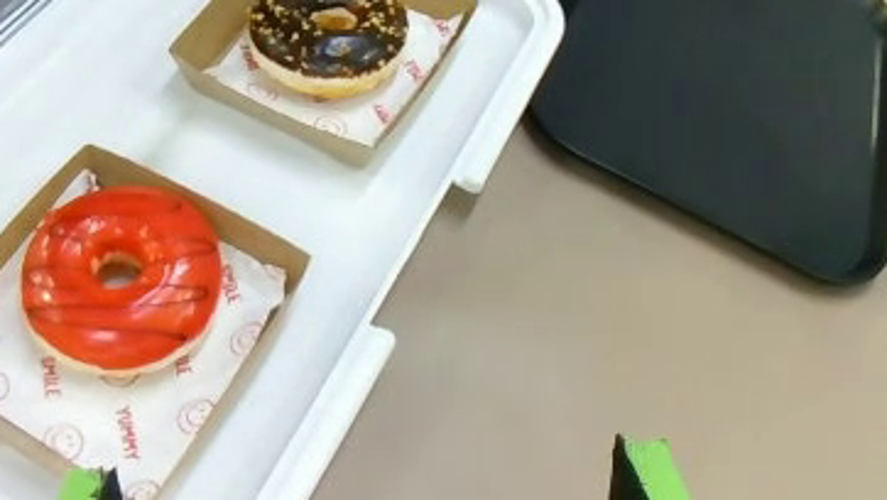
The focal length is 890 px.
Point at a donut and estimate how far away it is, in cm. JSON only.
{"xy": [118, 280], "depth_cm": 39.9}
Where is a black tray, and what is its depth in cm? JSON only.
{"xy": [724, 67], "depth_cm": 56.8}
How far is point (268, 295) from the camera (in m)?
0.422
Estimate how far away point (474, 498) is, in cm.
38.6
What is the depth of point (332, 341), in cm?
41.5
